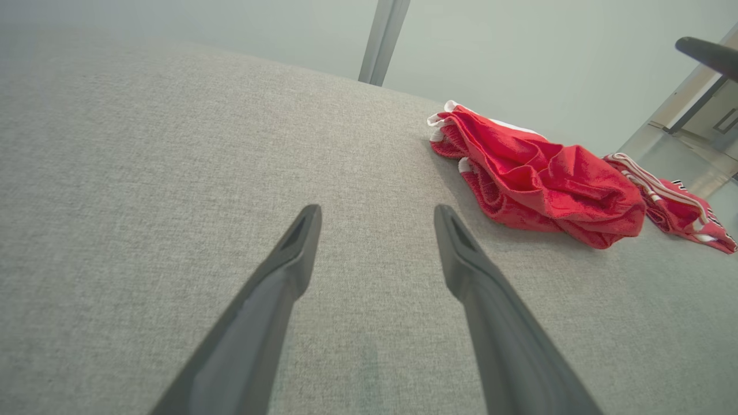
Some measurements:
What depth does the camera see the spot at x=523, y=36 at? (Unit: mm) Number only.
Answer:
716
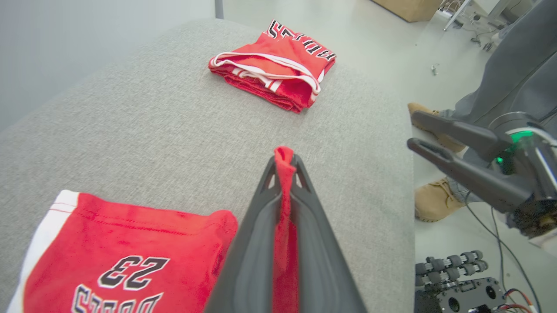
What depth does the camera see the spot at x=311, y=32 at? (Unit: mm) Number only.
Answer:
1531
